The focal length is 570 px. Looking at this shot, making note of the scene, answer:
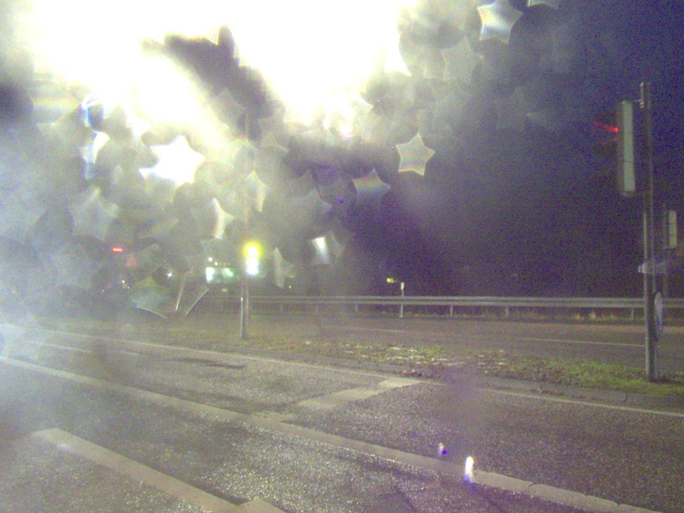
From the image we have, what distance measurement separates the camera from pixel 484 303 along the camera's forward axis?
19.9 metres

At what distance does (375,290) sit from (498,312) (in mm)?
5874

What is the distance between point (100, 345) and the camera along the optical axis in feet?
42.5

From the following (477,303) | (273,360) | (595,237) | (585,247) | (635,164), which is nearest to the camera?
(635,164)

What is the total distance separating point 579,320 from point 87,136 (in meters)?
18.7

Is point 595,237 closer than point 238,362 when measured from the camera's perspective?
No

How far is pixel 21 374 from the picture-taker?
9055 millimetres

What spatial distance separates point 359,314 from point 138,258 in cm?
1616

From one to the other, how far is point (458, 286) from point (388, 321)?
5.51m

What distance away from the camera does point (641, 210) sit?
702 cm

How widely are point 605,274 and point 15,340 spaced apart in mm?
20731

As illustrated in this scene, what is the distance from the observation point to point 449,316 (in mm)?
20907

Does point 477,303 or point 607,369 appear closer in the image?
point 607,369

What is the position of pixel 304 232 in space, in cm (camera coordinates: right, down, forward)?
(-293, -183, 4614)

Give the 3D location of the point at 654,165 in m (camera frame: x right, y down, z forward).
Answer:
(3.86, -1.10, 6.97)

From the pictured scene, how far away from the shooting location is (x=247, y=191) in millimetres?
12500

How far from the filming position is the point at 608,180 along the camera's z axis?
7268mm

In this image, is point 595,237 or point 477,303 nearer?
point 477,303

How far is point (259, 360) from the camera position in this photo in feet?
33.0

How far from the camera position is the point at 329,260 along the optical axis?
262 ft

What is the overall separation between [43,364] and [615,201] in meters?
9.49

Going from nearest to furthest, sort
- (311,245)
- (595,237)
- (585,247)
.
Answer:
(595,237) < (585,247) < (311,245)

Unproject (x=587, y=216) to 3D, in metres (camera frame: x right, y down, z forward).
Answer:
(9.72, -1.54, 22.37)
